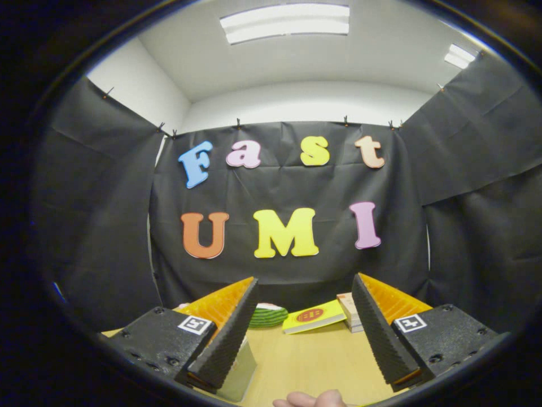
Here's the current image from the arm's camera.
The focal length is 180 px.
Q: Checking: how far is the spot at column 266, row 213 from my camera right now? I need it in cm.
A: 111.4 cm.
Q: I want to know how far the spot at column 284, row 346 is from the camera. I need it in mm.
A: 484 mm.
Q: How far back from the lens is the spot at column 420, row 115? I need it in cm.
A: 88.3 cm.
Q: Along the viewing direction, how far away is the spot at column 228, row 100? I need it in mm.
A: 1981 mm.
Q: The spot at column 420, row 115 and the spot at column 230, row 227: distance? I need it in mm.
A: 1640 mm.
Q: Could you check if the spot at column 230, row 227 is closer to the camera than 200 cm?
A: Yes.
